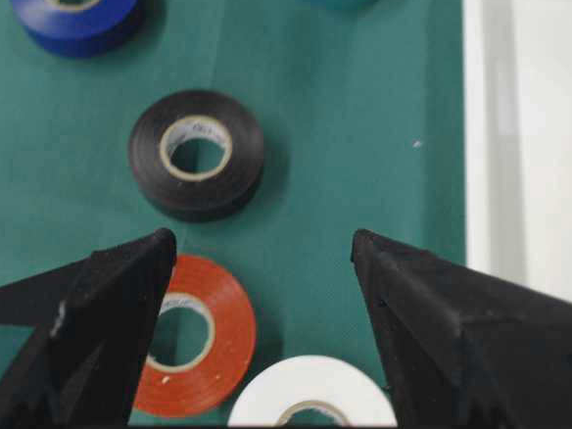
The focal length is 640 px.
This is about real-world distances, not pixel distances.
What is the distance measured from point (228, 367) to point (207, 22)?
206 mm

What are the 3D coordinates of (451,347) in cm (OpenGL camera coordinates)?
(2.5, -2.0, -9.7)

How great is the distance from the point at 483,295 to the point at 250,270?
8.74 inches

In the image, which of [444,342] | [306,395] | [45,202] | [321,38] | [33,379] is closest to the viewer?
[33,379]

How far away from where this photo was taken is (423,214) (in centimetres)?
33.3

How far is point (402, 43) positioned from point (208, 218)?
0.156 metres

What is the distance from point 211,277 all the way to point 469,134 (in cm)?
14.1

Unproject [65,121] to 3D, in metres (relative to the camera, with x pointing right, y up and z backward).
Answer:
(-0.122, 0.051, -0.350)

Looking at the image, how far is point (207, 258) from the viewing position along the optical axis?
0.322 metres

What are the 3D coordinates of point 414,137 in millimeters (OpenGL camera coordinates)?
(70, 42, -350)

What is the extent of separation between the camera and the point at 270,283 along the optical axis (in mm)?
318

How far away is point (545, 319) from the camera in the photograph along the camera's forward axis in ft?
0.306

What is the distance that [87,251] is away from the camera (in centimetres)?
32.2

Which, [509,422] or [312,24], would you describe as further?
[312,24]

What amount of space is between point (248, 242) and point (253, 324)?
0.050 metres

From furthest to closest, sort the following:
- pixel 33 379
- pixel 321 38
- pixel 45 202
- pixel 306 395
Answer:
pixel 321 38
pixel 45 202
pixel 306 395
pixel 33 379

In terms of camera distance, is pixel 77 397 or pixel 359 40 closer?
pixel 77 397

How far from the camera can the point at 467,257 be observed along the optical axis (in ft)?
0.937

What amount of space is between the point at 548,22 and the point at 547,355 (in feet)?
1.146

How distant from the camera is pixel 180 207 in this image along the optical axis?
31.2 cm

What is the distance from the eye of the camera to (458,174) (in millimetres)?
342

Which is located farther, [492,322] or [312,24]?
[312,24]

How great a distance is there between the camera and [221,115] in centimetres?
33.1
